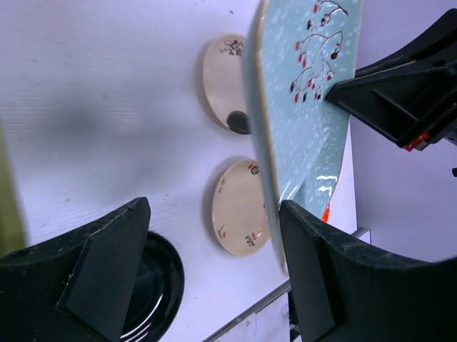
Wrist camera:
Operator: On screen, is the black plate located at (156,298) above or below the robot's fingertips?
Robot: below
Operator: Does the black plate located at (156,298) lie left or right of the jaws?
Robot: left
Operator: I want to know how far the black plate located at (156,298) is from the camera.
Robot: 34.3 cm
